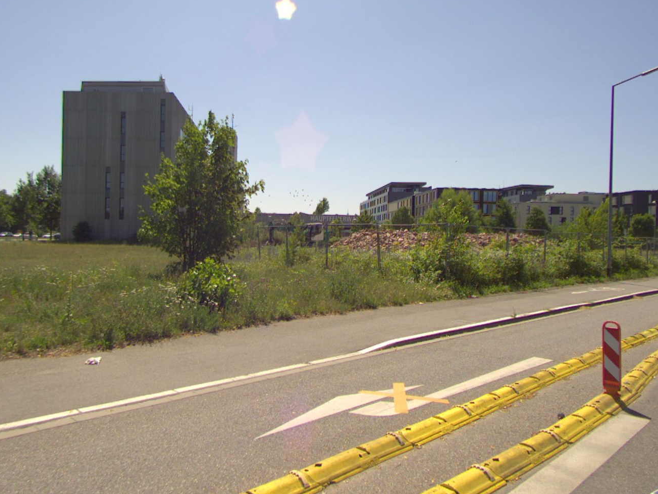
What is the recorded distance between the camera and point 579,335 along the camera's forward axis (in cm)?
924

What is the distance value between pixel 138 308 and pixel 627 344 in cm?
757

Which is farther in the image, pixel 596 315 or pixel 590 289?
pixel 590 289

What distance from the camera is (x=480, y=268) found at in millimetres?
16009

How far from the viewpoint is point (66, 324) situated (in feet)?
22.3

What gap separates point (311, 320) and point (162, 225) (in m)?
8.11

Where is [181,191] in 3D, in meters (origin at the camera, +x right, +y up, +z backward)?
(-4.69, 1.69, -15.58)

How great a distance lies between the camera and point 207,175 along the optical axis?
57.8ft

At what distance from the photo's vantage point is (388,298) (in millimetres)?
11798

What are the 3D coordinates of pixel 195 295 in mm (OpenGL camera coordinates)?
(-2385, -831, -8781)

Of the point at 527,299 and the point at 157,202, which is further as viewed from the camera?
the point at 157,202

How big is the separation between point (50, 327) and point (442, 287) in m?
9.98

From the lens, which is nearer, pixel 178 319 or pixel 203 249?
pixel 178 319

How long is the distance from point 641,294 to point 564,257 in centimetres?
365

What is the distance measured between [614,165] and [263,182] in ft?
53.4

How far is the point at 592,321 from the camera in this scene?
11.1 m

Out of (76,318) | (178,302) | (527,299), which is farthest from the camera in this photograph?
(527,299)

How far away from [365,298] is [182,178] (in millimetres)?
7241

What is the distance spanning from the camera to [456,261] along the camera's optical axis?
15.1 m

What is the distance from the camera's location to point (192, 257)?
1622cm

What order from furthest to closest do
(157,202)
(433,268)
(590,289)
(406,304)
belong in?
(590,289) → (157,202) → (433,268) → (406,304)

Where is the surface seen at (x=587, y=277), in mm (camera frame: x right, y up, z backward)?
(10204, -1151, -21862)

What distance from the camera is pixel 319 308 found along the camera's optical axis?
10.1 m
